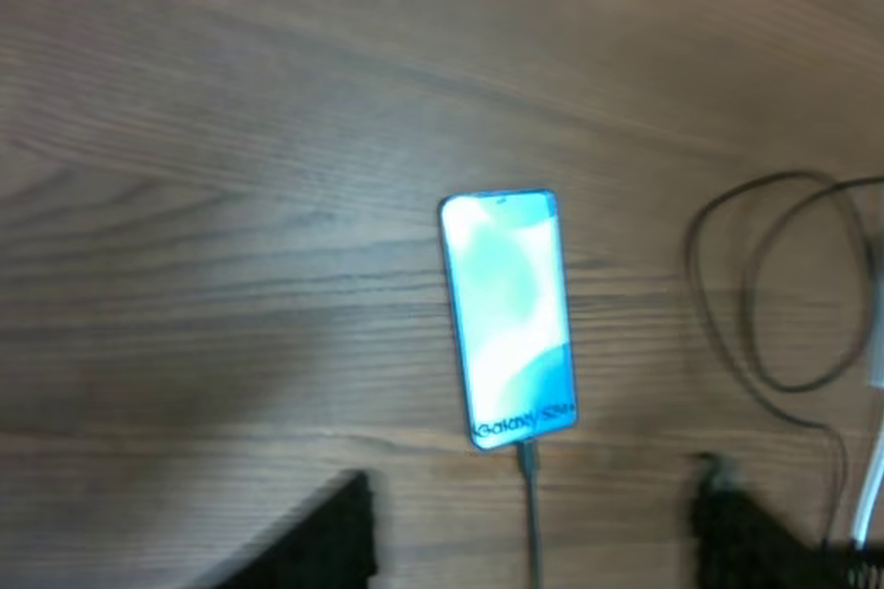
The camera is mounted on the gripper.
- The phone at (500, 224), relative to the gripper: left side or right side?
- Left.
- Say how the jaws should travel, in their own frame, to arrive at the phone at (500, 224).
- Left 1.0 cm / down 3.2 cm / forward 25.1 cm.
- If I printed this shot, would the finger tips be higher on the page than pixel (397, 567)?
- Yes.
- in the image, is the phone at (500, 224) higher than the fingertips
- Yes.
